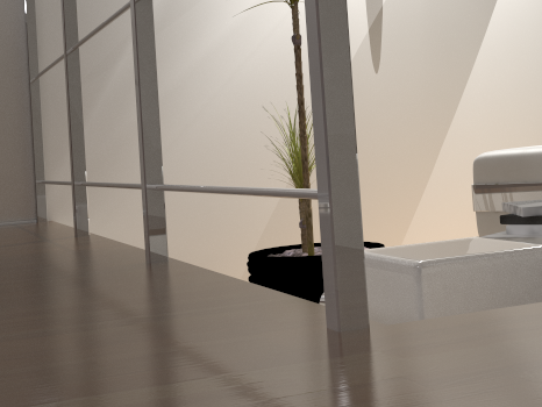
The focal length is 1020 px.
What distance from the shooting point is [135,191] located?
124 inches

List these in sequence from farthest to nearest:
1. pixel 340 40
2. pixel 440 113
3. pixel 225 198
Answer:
1. pixel 440 113
2. pixel 225 198
3. pixel 340 40

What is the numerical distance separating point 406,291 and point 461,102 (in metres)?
2.46

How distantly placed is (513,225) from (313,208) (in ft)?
5.81

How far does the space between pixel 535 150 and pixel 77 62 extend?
3.40 feet

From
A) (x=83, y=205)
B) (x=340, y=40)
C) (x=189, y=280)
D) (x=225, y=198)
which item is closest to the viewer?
(x=340, y=40)

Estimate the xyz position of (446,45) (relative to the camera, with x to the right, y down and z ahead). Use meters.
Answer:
(0.61, -0.55, 3.49)

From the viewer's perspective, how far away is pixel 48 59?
3.06m

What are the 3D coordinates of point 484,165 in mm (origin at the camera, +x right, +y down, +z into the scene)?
(479, -85, 2260)

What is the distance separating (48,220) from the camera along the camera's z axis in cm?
307

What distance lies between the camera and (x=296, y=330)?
35.9 inches

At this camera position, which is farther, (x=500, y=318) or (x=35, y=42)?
(x=35, y=42)

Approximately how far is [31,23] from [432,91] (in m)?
1.35

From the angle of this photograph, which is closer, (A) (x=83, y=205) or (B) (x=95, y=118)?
(A) (x=83, y=205)

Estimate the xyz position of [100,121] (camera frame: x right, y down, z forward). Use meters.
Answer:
(-0.51, -0.25, 3.11)

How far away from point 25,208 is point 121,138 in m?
0.35

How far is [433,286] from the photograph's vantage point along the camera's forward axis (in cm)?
112

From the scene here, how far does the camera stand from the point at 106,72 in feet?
10.2

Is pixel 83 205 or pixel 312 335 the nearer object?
pixel 312 335

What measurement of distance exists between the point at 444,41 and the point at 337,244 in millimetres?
2722

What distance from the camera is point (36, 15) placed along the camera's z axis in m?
3.04

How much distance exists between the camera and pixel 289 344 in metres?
0.85

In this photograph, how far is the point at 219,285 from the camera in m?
1.27
